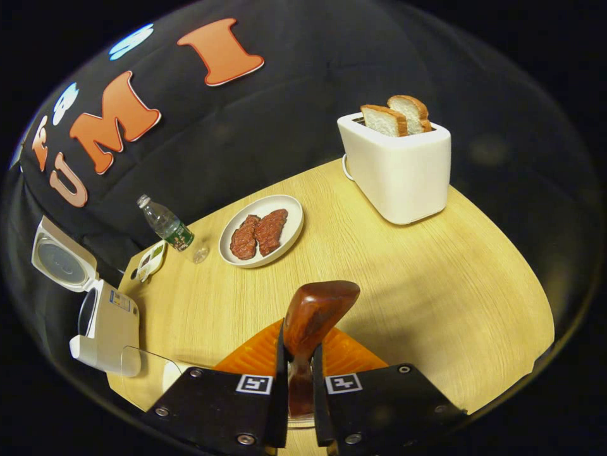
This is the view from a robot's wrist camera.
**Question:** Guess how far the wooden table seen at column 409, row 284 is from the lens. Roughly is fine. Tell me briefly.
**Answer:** Looks like 231 millimetres.

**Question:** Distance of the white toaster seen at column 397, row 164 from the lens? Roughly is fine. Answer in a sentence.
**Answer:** The white toaster seen at column 397, row 164 sits about 219 millimetres away.

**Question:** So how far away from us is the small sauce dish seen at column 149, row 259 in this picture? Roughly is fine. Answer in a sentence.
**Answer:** It's roughly 555 millimetres from the lens.

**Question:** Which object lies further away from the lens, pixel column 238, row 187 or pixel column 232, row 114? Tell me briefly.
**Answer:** Pixel column 238, row 187, I'd say.

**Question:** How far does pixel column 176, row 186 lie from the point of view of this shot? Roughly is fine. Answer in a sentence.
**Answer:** The depth is 542 millimetres.

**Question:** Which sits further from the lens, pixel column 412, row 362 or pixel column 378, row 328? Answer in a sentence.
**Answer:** The more distant is pixel column 378, row 328.

